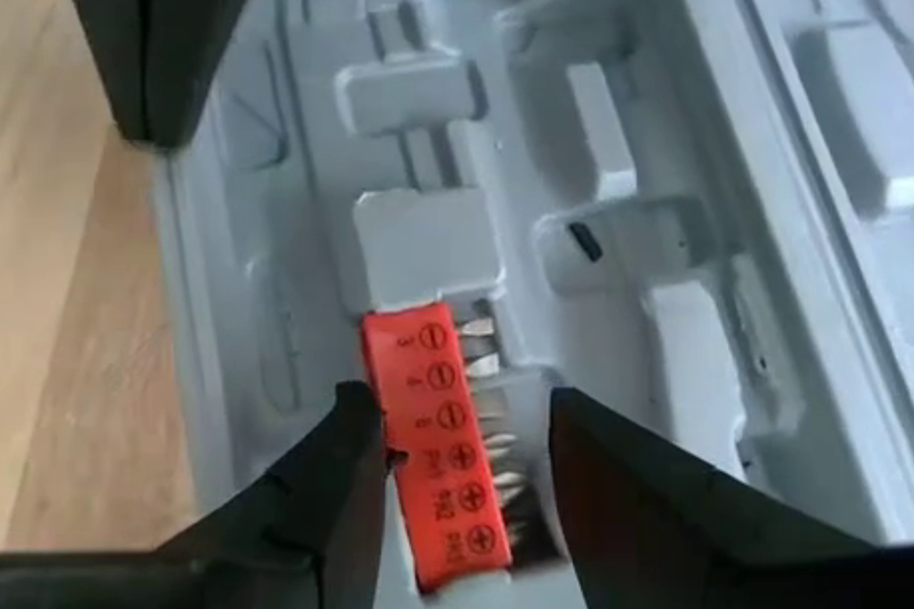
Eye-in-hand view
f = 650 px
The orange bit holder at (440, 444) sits 0.008 m from the gripper's fingertips.
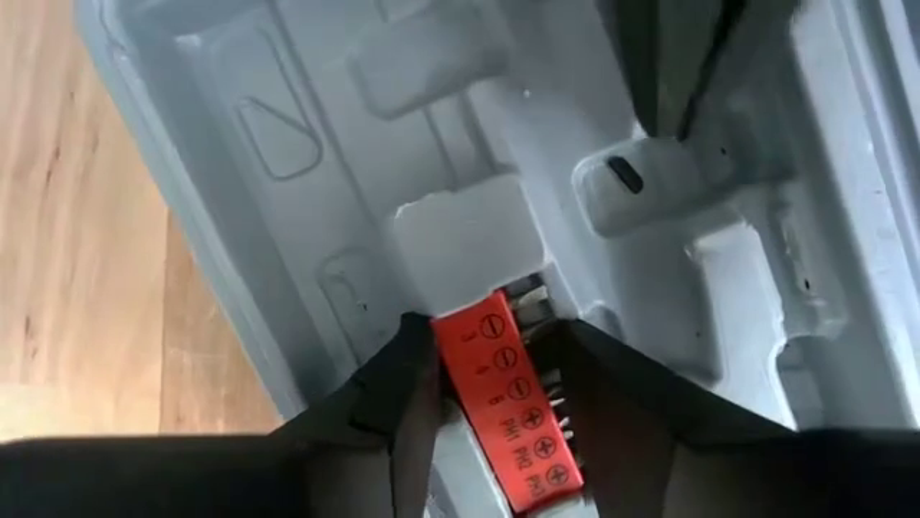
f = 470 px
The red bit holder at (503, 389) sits 0.013 m from the gripper's fingertips.
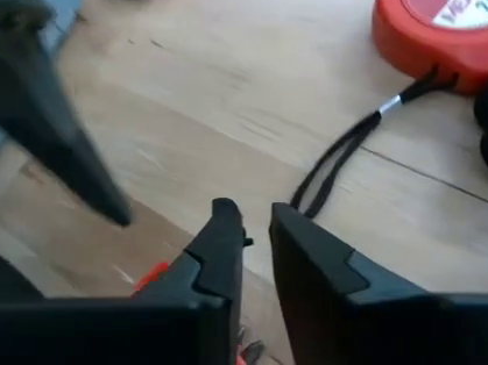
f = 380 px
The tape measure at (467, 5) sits 0.110 m from the gripper's fingertips.
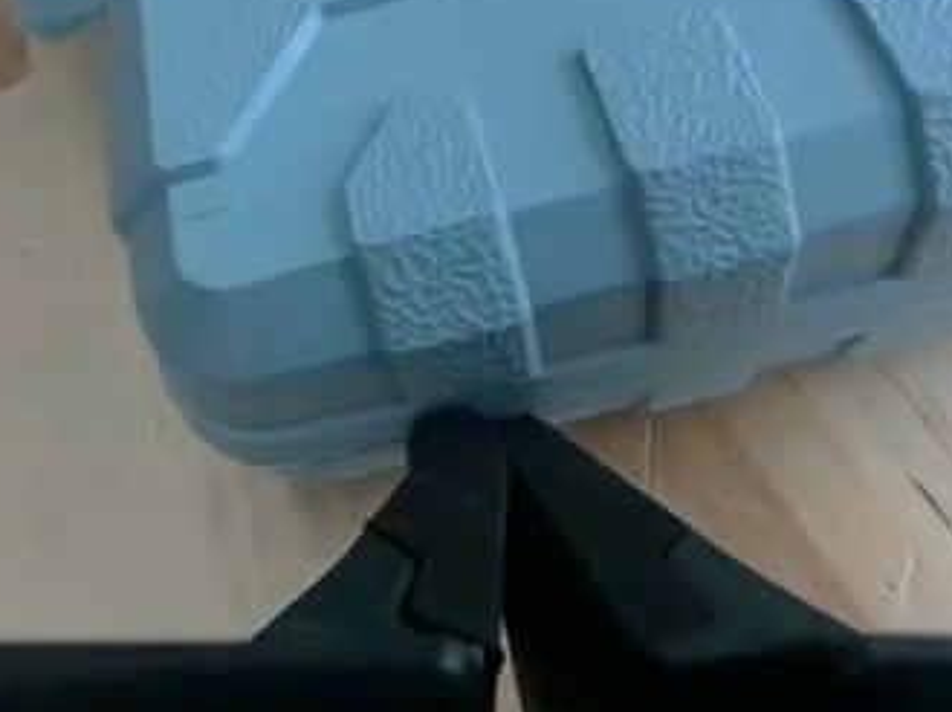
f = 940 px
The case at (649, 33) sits 0.049 m from the gripper's fingertips.
